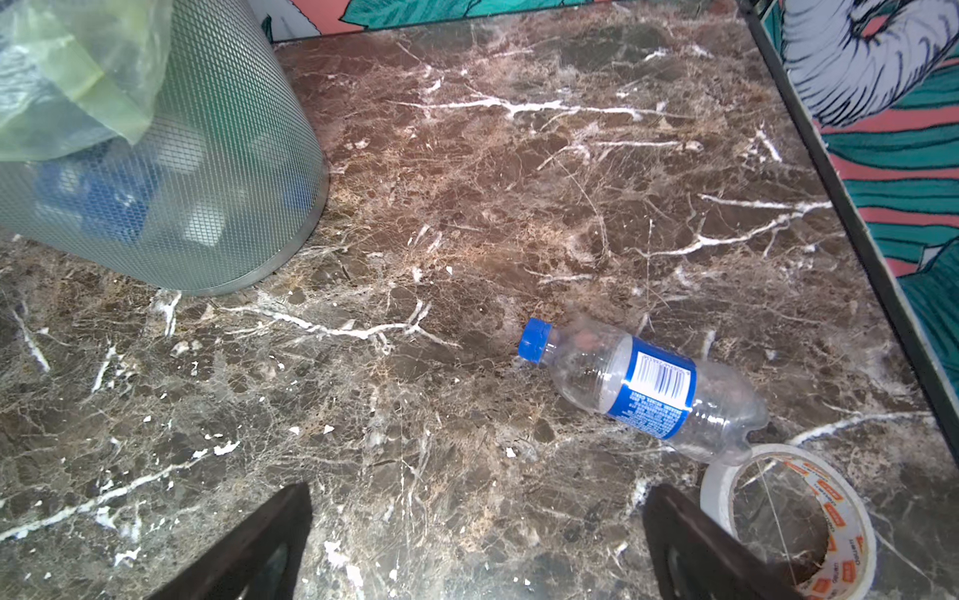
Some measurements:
Quick check: width of the bottle, in cm?
about 5.1 cm
how far is it the blue cap located at (x=537, y=330) to the tape roll located at (x=844, y=578)
Report lengths in cm.
about 23.5 cm
